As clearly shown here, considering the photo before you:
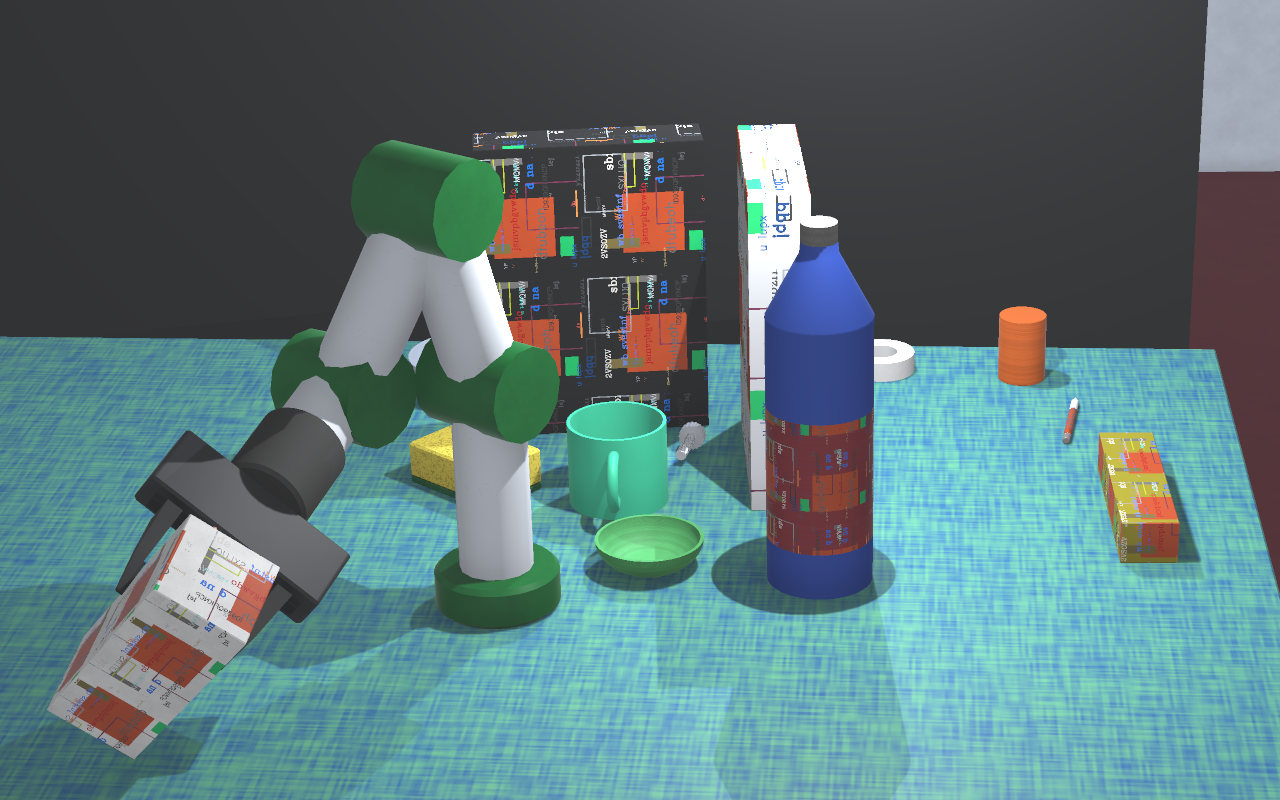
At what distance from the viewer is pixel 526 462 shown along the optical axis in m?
2.15

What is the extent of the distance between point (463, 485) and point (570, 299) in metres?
0.38

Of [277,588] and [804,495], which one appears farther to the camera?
[804,495]

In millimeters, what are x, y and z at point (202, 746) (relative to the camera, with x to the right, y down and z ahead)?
(-326, 259, 2000)

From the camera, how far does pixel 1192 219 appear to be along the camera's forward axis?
297.3cm

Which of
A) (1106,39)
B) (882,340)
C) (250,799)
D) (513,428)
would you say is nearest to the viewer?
(250,799)

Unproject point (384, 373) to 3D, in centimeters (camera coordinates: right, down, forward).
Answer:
(-19.9, -2.1, 208.6)

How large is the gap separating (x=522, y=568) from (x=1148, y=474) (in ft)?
1.83

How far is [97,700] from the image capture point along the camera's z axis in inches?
75.34

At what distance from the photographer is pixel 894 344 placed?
2.66 meters

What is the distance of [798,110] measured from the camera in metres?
2.97

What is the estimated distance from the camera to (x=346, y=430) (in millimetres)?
2066

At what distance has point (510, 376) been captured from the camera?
208.3 cm

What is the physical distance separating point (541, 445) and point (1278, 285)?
318.8cm

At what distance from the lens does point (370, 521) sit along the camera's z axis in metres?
2.35

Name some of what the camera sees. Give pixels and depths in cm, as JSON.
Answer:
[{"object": "box", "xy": [606, 262], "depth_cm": 246.0}, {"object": "bottle", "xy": [819, 423], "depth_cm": 213.2}]

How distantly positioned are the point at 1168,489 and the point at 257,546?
0.80 meters
